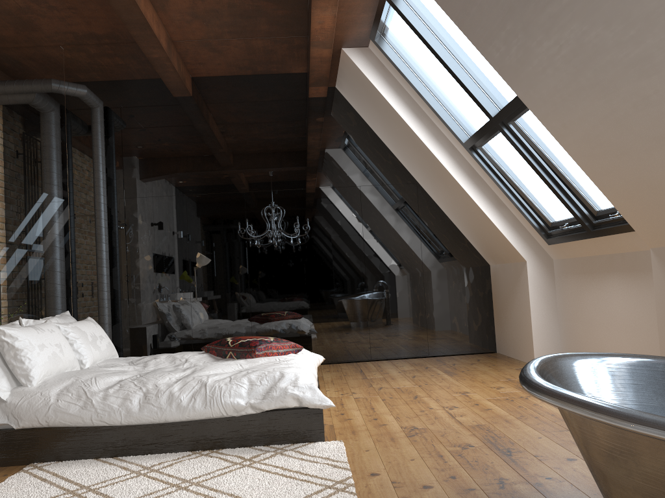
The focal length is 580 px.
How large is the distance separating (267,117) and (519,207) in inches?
119

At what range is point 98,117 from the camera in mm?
6291

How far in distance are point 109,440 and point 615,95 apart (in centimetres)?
324

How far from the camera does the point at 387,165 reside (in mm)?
6665

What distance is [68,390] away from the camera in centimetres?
333

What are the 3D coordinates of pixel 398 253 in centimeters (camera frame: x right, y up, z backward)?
(76, -5, -660)

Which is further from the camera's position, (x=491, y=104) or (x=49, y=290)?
(x=49, y=290)

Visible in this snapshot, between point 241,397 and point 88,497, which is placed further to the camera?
point 241,397

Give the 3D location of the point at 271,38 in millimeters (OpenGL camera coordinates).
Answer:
(-609, 2090, -5712)

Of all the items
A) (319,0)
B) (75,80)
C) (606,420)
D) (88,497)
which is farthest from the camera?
(75,80)

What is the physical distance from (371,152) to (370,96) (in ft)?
2.89

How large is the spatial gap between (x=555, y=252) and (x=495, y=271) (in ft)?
3.72

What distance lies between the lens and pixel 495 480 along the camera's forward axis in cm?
252

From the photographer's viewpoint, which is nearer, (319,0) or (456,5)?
(456,5)

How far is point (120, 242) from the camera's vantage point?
645cm

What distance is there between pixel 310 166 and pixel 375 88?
136cm

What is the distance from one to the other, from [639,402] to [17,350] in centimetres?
322

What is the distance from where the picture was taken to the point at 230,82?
6632 millimetres

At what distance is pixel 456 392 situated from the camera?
446 cm

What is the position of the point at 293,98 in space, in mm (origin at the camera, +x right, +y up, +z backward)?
(-454, 1738, -6657)

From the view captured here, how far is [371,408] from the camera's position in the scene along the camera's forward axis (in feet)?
13.4

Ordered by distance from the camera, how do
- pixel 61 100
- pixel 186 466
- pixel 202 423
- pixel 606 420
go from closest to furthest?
pixel 606 420 → pixel 186 466 → pixel 202 423 → pixel 61 100

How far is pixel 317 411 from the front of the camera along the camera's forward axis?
3284 millimetres
